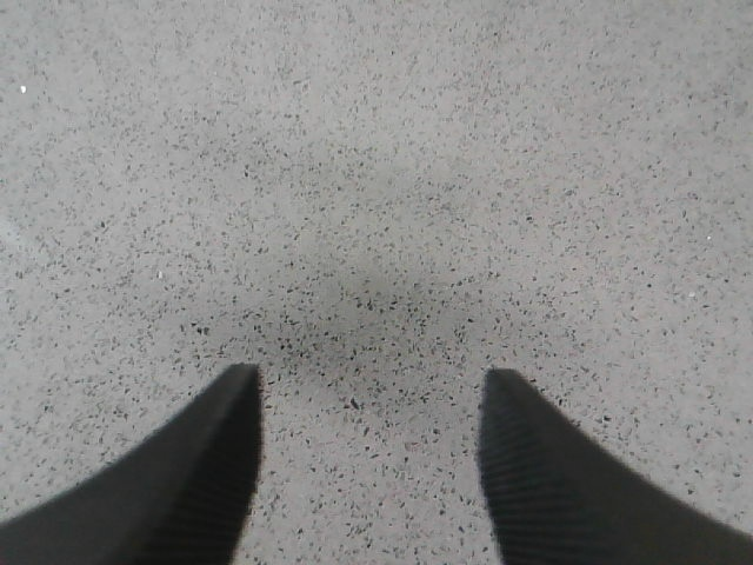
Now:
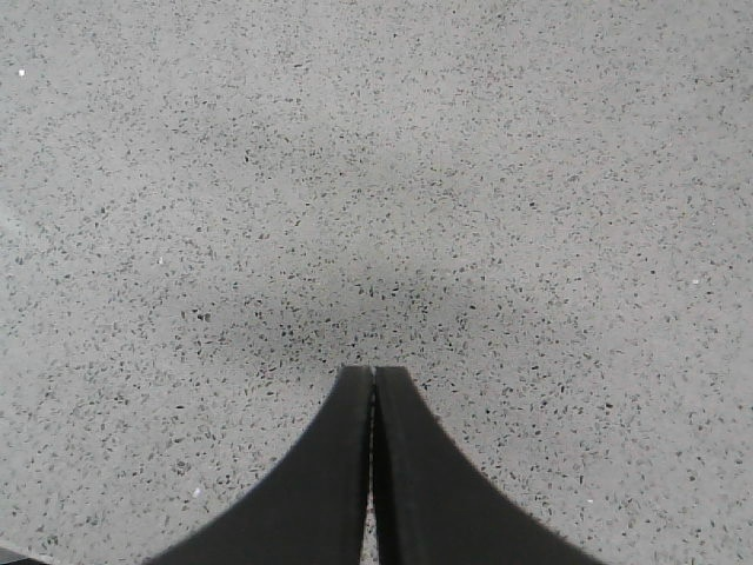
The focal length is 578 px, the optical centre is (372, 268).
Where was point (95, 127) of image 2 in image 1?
[96, 143]
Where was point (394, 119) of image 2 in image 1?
[392, 134]
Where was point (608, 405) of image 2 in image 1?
[606, 418]
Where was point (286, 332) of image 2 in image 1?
[285, 345]
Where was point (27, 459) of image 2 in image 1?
[26, 473]
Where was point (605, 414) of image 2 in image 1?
[603, 428]
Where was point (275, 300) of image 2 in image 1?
[274, 314]
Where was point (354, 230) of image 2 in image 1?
[353, 243]
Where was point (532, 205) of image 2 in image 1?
[529, 219]
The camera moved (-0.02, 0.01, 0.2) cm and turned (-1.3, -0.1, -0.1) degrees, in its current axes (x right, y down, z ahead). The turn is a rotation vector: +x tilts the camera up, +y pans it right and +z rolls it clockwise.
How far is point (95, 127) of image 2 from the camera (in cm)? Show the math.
In image 1: (96, 143)
Lens distortion: small
Without the rotation = (96, 143) rotated by (1.3, 0.1, 0.1) degrees = (96, 129)
Shift in y = 129 - 127 = 2 px, too small to triangulate
Estimated depth: about 33.0 cm
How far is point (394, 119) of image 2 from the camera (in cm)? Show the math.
In image 1: (392, 134)
Lens distortion: small
Without the rotation = (392, 134) rotated by (1.3, 0.1, 0.1) degrees = (393, 120)
Shift in x = 393 - 394 = -1 px, too small to triangulate
Estimated depth: about 33.5 cm
